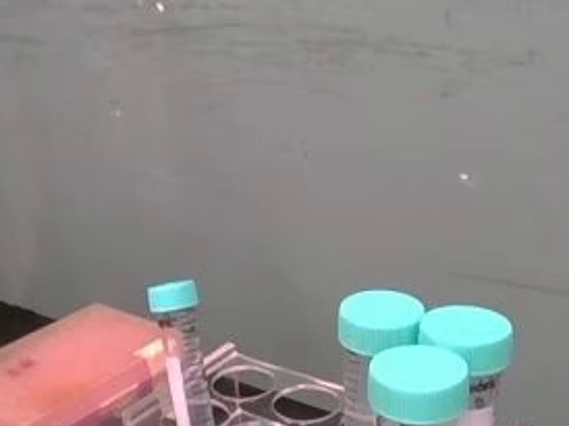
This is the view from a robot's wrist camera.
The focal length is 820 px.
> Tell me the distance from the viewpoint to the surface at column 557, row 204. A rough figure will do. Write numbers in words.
Sixty-five centimetres.
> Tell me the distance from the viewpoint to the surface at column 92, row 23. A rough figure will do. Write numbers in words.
Eighty-nine centimetres.
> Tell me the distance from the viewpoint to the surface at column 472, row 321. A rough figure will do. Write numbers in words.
Thirty-one centimetres.
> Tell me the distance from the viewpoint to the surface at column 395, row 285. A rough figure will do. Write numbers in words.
Seventy-seven centimetres.
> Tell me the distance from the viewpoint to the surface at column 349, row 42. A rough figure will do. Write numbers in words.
Seventy-one centimetres.
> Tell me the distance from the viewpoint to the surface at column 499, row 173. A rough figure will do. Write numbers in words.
Sixty-seven centimetres.
